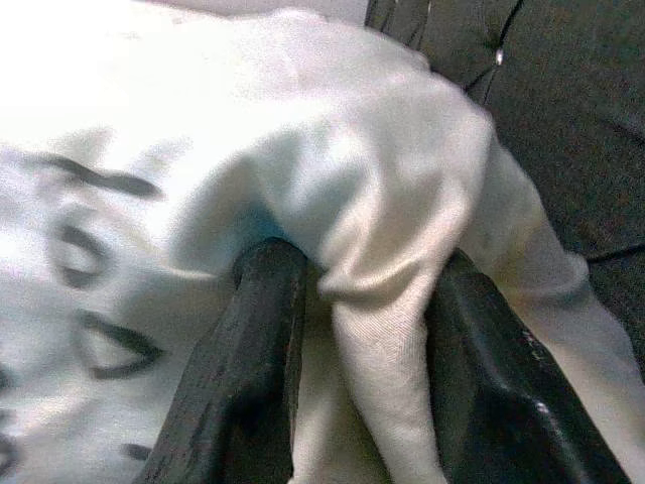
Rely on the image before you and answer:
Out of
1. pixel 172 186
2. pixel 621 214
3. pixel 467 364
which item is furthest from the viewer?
pixel 621 214

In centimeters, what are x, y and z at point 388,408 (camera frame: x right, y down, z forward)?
(1.2, 3.1, 7.4)

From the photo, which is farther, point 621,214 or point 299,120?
point 621,214

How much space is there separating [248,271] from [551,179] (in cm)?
25.9

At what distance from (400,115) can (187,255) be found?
0.201 feet

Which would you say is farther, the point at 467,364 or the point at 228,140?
the point at 228,140

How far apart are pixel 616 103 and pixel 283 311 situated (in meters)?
0.250

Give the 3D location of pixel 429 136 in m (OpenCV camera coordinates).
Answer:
(0.027, -0.026, 0.103)

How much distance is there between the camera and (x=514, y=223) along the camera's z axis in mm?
130

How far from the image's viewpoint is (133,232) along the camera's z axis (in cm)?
8.6

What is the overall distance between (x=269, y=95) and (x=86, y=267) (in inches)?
2.34

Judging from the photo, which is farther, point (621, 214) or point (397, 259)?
point (621, 214)

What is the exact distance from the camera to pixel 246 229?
8.6cm

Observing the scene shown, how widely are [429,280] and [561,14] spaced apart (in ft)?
1.000

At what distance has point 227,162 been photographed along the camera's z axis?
0.265 feet

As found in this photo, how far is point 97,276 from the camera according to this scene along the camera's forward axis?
0.089 meters

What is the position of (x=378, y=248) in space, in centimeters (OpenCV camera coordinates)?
(1.1, 0.2, 7.9)

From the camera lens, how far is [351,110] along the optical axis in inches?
3.69

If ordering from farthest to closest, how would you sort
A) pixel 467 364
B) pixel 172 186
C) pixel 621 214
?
pixel 621 214 → pixel 172 186 → pixel 467 364

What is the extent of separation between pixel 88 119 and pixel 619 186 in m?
0.247

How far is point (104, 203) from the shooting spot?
0.090 metres

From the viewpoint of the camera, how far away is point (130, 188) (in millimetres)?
89

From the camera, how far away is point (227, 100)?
103mm
